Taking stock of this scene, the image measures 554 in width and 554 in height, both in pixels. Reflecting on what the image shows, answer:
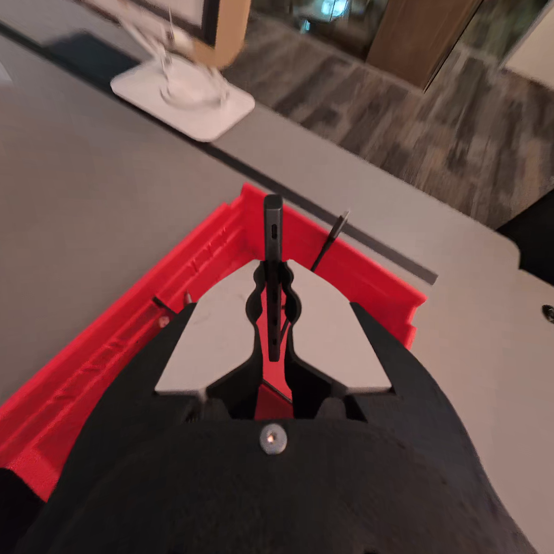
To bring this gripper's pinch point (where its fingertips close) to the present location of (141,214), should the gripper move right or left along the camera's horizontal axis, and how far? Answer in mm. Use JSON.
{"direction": "left", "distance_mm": 189}

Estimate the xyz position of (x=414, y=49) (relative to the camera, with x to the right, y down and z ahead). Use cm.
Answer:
(109.3, -180.3, 184.4)

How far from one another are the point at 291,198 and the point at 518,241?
1.680ft

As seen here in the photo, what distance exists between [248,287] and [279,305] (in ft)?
0.147

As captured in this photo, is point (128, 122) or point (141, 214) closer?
point (141, 214)

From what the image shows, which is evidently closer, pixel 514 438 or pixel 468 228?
pixel 514 438

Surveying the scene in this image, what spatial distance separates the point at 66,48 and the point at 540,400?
38.83 inches

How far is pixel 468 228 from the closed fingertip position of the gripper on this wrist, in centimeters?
43.7

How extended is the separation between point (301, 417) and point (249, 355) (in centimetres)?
19.5

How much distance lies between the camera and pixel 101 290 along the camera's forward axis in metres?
0.278

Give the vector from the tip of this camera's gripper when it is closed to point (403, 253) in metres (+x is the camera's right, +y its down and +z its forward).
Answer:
(0.201, -0.031, 0.222)

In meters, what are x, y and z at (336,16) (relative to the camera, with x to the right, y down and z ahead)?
(0.535, -2.360, 2.108)

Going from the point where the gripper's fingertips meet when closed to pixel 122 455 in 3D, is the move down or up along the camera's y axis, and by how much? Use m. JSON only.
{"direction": "down", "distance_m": 0.046}

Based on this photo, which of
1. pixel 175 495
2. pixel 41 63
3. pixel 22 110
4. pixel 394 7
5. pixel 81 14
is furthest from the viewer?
pixel 394 7

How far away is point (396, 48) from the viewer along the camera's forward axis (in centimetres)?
189.1

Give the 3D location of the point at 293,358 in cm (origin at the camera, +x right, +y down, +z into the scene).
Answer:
(0.5, 2.5, 7.2)

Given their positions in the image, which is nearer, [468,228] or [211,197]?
[211,197]

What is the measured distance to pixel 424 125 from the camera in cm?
181.7

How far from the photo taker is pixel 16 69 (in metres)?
0.406

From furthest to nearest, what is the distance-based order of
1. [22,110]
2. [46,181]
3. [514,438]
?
1. [22,110]
2. [46,181]
3. [514,438]

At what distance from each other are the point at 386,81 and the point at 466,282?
2.473 meters

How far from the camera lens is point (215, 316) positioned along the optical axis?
0.089 metres

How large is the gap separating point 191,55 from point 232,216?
21.4cm

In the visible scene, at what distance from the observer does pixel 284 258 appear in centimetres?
29.3

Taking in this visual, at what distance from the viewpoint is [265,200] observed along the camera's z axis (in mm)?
112

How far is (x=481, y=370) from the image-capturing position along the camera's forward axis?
0.307 m

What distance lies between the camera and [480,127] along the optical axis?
75.55 inches
